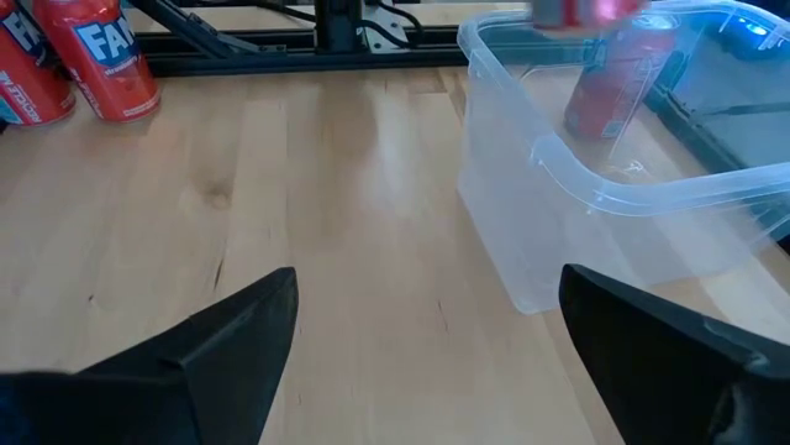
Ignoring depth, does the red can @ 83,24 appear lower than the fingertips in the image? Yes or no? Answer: No.
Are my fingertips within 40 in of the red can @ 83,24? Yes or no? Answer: Yes.
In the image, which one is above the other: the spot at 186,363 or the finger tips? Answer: The finger tips.
